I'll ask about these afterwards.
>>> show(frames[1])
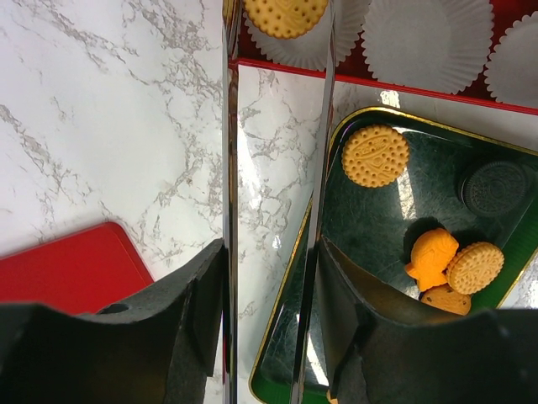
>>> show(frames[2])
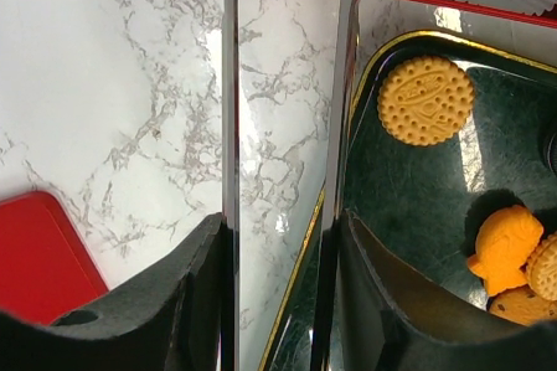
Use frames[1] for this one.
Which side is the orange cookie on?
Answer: right
